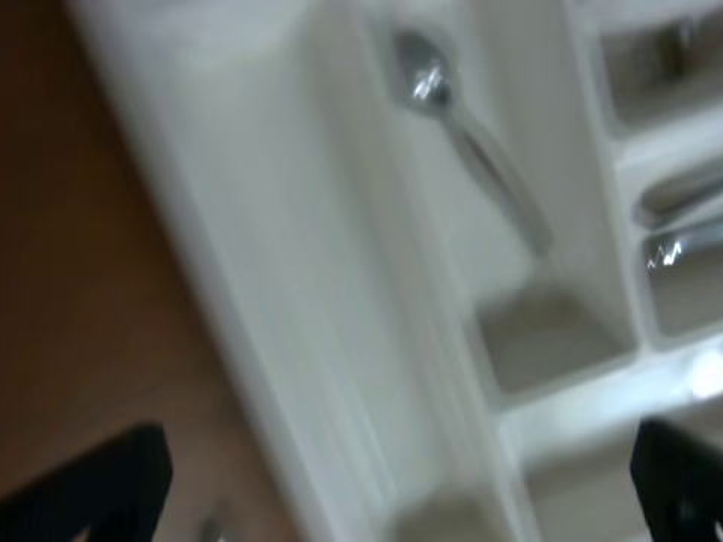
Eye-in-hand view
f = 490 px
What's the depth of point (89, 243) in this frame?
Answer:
24.7 centimetres
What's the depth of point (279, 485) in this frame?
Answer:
27.5 centimetres
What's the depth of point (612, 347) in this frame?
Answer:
22.7 centimetres
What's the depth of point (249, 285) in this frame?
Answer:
24.8 centimetres
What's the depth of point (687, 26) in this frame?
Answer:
22.9 centimetres
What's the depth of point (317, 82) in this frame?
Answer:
23.1 centimetres
